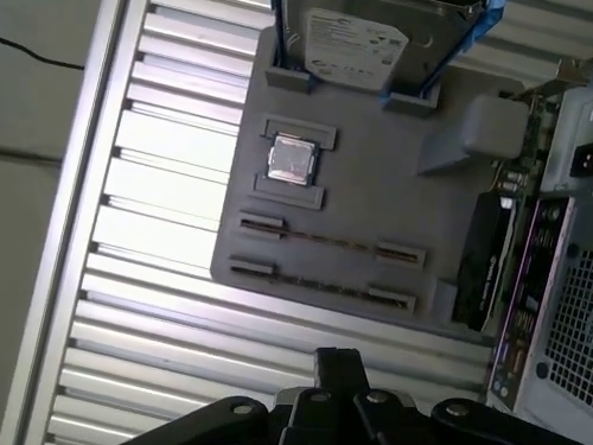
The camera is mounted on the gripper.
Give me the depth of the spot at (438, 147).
About 31.7 cm from the camera.
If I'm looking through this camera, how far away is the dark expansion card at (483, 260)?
Maybe 30.4 cm.
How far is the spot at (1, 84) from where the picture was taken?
Maybe 119.2 cm.
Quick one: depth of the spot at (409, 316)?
Close to 37.0 cm.
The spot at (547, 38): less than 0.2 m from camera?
No
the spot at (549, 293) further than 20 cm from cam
Yes
